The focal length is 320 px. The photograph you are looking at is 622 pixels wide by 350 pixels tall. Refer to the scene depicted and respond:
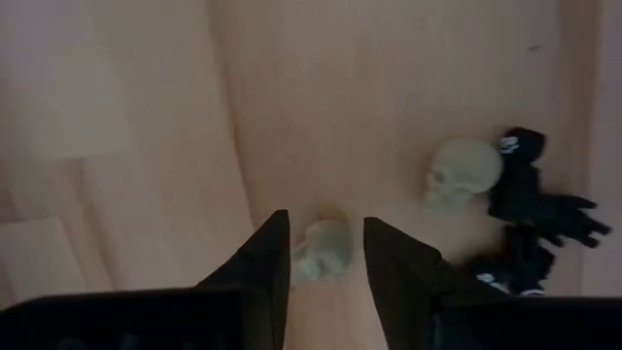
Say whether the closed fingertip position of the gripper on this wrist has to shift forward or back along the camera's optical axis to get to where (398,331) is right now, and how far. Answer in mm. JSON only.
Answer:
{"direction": "back", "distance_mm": 33}

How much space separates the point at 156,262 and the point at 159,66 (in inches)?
3.48

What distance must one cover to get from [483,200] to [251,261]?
0.102m

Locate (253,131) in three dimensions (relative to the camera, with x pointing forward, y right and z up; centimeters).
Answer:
(12.9, -2.5, 1.9)

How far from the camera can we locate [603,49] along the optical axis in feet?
0.369

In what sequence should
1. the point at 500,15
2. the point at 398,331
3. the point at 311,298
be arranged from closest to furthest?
the point at 398,331, the point at 500,15, the point at 311,298

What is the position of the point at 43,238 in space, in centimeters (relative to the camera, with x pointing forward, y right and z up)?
(15.0, -13.0, -2.9)

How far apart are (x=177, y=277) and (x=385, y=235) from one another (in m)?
0.109

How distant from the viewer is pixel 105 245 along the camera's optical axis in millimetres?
148

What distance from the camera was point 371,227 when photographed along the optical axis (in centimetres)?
9.7

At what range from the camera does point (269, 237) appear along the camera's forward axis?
0.085m

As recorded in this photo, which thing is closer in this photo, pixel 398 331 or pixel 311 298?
pixel 398 331

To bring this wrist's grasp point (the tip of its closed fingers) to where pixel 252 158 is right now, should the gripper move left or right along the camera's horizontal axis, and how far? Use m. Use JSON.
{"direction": "left", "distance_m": 0.036}

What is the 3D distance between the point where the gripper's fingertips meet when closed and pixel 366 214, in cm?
2.8

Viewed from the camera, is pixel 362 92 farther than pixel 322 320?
No

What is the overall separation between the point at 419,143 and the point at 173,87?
10.2cm

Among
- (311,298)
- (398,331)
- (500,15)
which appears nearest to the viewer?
(398,331)

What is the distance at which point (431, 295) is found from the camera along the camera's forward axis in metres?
0.060

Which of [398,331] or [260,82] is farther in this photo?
[260,82]

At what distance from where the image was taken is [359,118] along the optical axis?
0.125m

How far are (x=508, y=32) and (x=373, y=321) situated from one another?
132 mm

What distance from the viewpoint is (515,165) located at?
118 millimetres

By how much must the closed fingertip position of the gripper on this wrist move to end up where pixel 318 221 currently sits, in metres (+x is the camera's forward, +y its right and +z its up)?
(0.027, -0.008, 0.000)

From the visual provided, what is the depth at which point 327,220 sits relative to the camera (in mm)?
135

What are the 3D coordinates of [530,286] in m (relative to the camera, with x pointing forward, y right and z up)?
(0.128, 0.089, -0.045)

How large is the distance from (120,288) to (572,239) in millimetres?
207

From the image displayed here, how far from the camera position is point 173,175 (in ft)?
0.448
